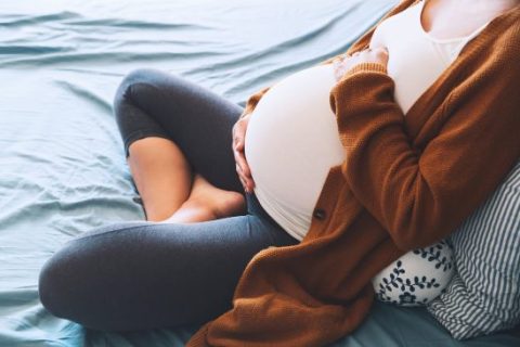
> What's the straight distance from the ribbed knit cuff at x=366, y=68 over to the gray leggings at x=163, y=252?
50 centimeters.
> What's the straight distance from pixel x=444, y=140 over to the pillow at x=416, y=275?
26 centimeters.
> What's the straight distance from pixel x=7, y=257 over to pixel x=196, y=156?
46 centimeters.
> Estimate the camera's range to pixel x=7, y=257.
158 centimeters.
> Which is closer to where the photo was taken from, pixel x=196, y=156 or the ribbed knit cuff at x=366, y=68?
The ribbed knit cuff at x=366, y=68.
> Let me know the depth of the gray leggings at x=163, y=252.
144 centimeters.
